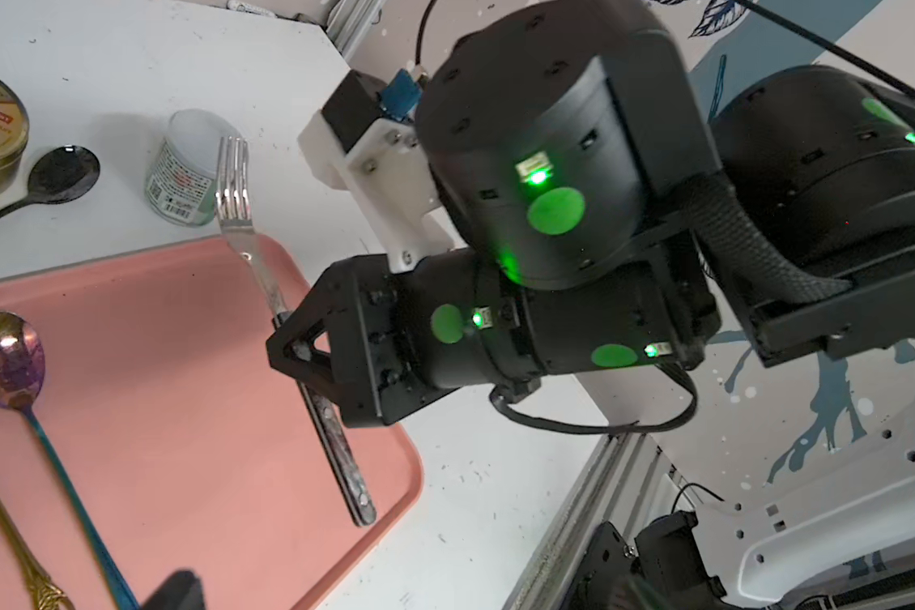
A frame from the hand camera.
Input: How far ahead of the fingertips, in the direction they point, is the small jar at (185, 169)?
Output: Roughly 363 mm ahead of the tips.
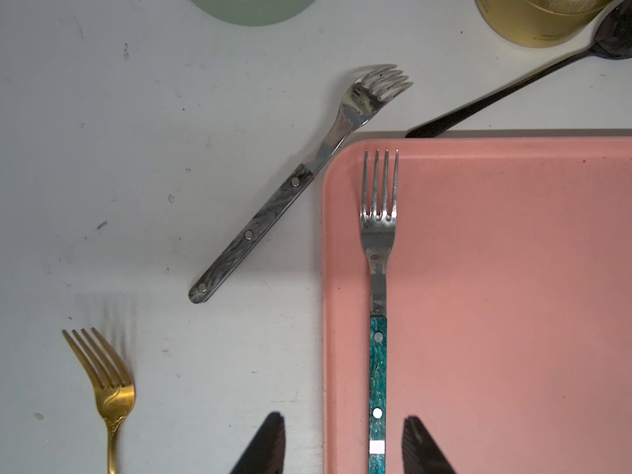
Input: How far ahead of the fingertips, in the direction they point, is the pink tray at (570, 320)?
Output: Roughly 104 mm ahead of the tips.
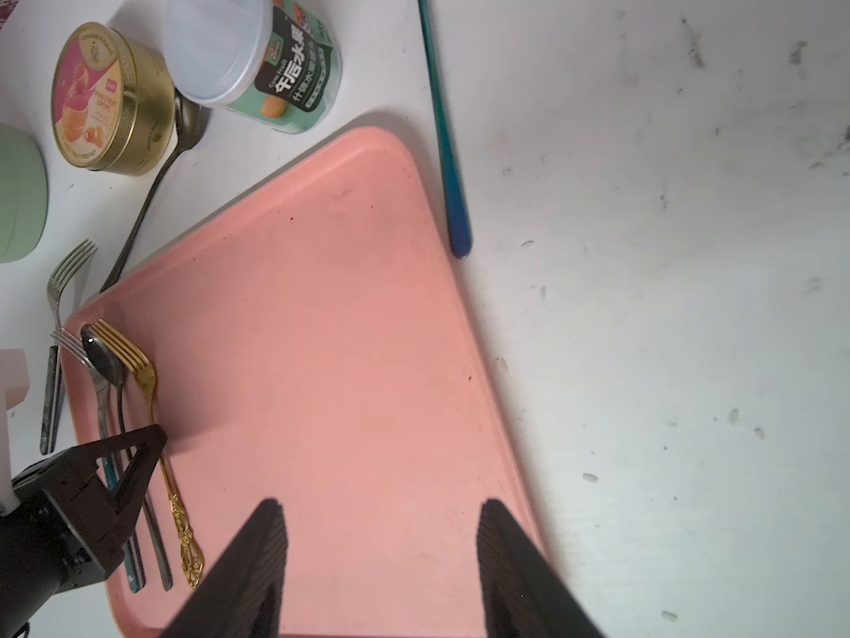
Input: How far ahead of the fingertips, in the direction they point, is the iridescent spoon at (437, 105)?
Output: Roughly 173 mm ahead of the tips.
